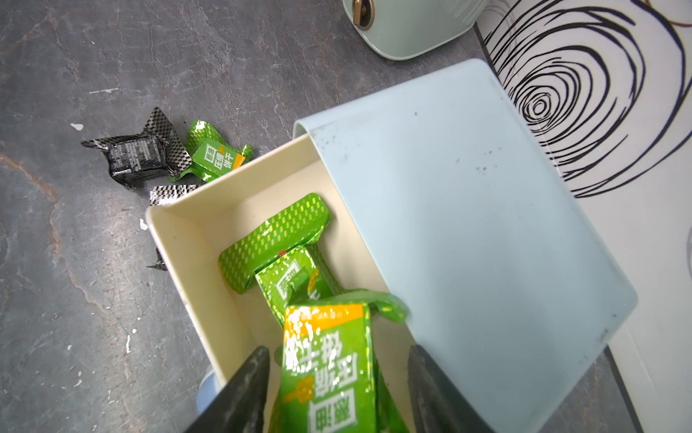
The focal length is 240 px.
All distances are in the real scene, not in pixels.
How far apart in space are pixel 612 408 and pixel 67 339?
592 millimetres

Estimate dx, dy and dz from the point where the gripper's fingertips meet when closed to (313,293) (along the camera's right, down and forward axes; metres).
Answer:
(-0.014, -0.012, 0.034)

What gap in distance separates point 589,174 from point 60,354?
63.4 centimetres

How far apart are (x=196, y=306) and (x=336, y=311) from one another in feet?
0.196

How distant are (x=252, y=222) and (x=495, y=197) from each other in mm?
139

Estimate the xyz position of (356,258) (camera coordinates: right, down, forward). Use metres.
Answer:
(0.011, 0.025, 0.154)

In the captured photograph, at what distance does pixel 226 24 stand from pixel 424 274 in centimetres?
37.4

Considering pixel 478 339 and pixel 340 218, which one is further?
pixel 340 218

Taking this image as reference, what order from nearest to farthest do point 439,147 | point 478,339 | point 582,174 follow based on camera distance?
point 478,339 → point 439,147 → point 582,174

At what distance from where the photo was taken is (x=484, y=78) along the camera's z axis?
0.150 m

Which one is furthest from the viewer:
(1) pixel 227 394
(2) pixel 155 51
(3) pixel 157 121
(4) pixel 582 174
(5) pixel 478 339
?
(4) pixel 582 174

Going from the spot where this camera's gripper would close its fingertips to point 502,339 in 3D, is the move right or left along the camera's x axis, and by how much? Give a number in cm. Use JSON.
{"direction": "right", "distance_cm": 7.3}

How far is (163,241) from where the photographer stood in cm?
10.1

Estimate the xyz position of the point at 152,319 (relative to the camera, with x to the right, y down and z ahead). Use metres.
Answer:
(-0.167, 0.087, 0.217)

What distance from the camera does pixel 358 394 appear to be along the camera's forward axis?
7.9 cm

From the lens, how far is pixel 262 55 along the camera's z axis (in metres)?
0.312

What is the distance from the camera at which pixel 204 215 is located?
5.35 inches

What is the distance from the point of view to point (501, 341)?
10.9cm

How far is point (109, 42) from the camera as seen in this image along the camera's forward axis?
0.271 meters

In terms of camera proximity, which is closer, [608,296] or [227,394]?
[227,394]

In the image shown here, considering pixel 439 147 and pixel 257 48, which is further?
pixel 257 48

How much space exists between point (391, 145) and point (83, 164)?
0.975ft

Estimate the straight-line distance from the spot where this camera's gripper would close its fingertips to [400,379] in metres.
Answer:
0.071

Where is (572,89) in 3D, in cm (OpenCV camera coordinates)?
(34.5, -17.3, 35.6)

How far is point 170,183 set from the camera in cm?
24.7

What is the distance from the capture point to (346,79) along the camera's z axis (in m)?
0.335

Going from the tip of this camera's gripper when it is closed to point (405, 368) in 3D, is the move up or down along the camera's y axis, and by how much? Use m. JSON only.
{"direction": "down", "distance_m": 0.034}
